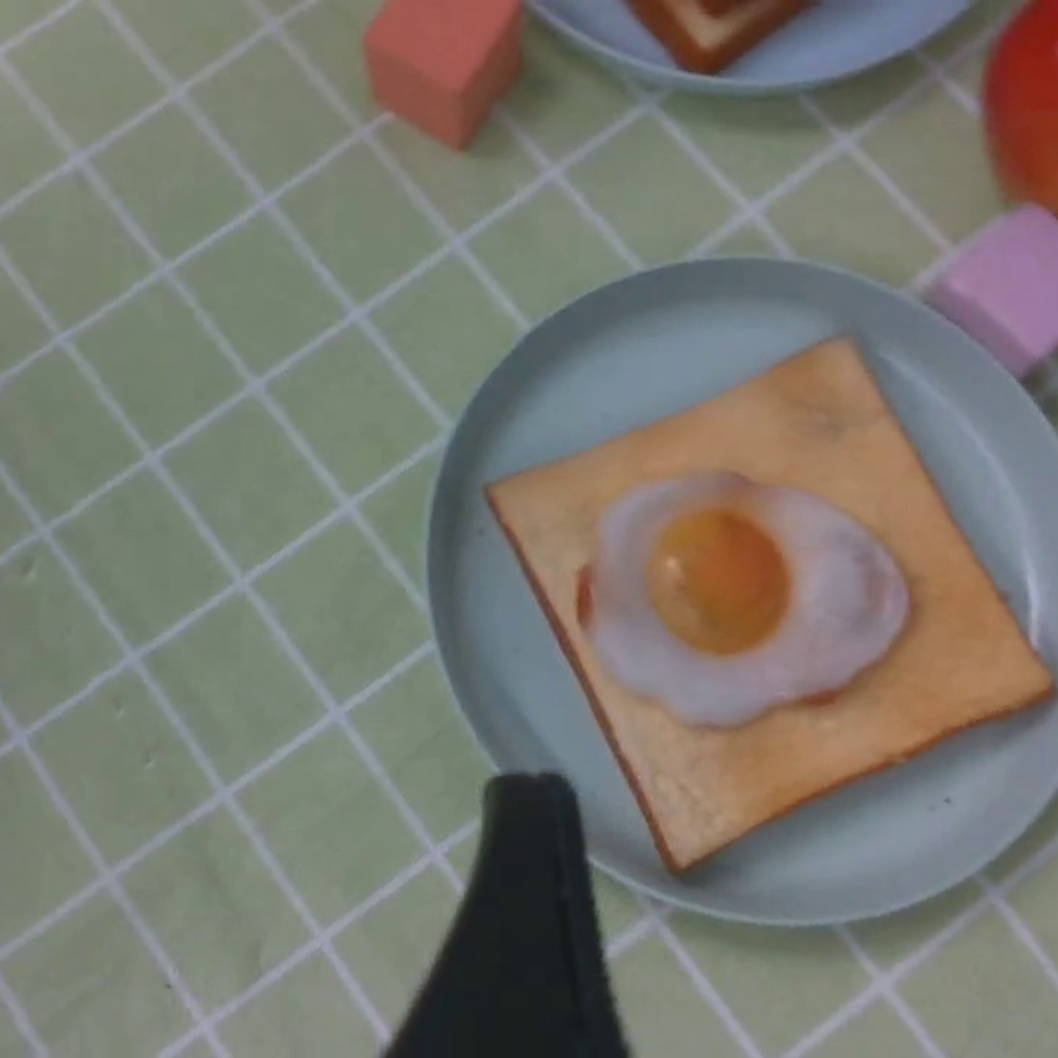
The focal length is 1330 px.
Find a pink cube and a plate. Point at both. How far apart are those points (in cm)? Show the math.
Pink cube: at (1023, 288), depth ≈ 37.8 cm
Plate: at (691, 325), depth ≈ 41.1 cm
Gap across the image ≈ 8.5 cm
Depth gap = 41.1 − 37.8 = 3.3 cm
Straight-line distance = √(gap across the image² + depth gap²) = √(8.5² + 3.3²) = 9.1 cm
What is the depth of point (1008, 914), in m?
0.368
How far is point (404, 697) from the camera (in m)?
0.389
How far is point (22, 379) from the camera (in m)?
0.421
